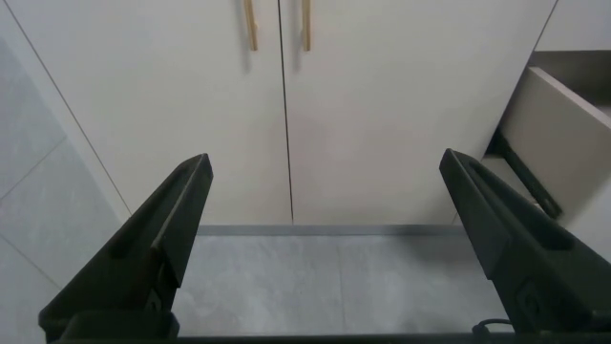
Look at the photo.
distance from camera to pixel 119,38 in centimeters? 47.3 centimetres
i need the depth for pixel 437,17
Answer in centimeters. 45.1 centimetres
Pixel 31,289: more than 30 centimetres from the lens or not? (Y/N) Y
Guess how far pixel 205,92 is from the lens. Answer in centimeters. 53.3 centimetres
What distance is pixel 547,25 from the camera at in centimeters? 45.8 centimetres
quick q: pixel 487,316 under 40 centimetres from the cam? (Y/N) N
